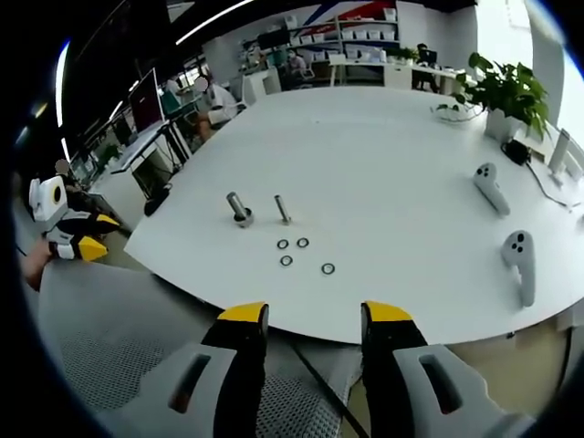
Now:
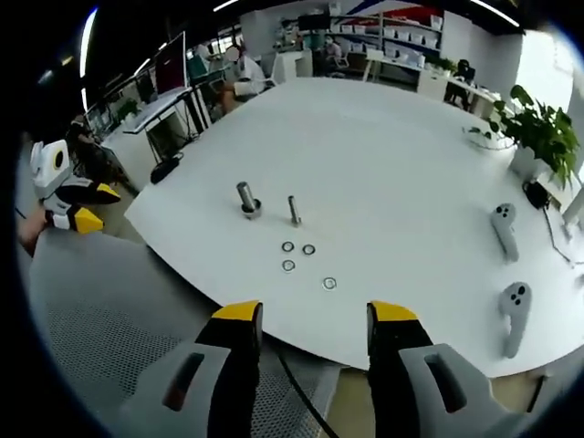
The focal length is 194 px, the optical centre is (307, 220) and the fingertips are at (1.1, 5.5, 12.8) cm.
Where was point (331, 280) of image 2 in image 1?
[329, 266]
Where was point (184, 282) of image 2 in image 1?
[192, 298]
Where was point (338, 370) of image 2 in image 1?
[354, 351]
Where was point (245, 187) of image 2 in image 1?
[234, 197]
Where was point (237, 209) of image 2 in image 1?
[230, 220]
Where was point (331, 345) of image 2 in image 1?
[338, 328]
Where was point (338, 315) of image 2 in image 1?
[342, 297]
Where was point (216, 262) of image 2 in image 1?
[218, 272]
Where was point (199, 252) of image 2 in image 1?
[200, 266]
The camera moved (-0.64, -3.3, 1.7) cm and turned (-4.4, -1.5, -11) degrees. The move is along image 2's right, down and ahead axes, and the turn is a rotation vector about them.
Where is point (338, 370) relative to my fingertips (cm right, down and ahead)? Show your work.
Match in image 1: (354, 351)
Lens distortion: too large to triangulate
Estimated depth ≈ 17.9 cm
Right of the camera ≈ 3.8 cm
Down from the camera ≈ 18.2 cm
From the fingertips = (right, down, depth) - fingertips = (3.8, 18.2, 17.9) - (1.1, 5.5, 12.8) = (2.7, 12.7, 5.1) cm
Between the fingers? no
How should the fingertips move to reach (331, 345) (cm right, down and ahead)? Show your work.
Match in image 1: (338, 328)
Lens distortion: too large to triangulate
Estimated depth ≈ 20.0 cm
Right of the camera ≈ 3.0 cm
Down from the camera ≈ 15.4 cm
From the fingertips = (right, down, depth) - fingertips = (3.0, 15.4, 20.0) - (1.1, 5.5, 12.8) = (1.9, 9.9, 7.2) cm
Between the fingers? no
